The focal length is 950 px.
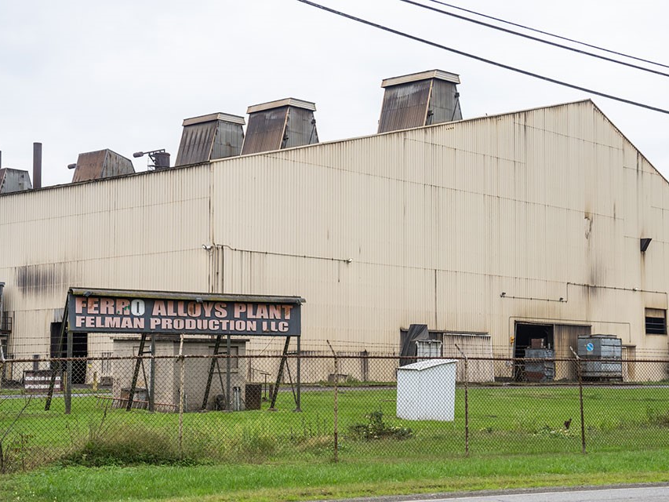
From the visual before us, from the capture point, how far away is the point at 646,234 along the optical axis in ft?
197

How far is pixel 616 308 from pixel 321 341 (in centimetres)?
2235

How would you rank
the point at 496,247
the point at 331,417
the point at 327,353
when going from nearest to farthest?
the point at 331,417, the point at 327,353, the point at 496,247

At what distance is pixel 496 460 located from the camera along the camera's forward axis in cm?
1763

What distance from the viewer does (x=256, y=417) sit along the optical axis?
25.8 m

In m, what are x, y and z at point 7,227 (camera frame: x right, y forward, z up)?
(-17.93, 52.44, 1.27)

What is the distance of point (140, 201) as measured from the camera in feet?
149

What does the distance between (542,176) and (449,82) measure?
7.72 m

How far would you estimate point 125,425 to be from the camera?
57.0ft

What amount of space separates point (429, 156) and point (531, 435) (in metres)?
29.0

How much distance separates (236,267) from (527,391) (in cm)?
1362

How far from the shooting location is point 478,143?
5176 centimetres

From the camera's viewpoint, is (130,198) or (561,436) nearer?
(561,436)

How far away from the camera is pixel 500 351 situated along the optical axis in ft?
169

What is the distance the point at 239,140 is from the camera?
5856 cm

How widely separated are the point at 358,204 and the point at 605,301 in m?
19.2

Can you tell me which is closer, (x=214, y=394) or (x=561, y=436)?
(x=561, y=436)

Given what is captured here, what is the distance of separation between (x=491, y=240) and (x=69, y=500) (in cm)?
4080

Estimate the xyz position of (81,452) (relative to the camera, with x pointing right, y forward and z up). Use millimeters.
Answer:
(-4265, 16083, -3387)

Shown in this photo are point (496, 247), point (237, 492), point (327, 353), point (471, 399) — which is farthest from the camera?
point (496, 247)

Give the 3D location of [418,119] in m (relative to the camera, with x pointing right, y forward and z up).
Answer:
(4.78, 54.15, 7.49)

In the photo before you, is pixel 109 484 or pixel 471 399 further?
pixel 471 399

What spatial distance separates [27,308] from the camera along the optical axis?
5041 cm
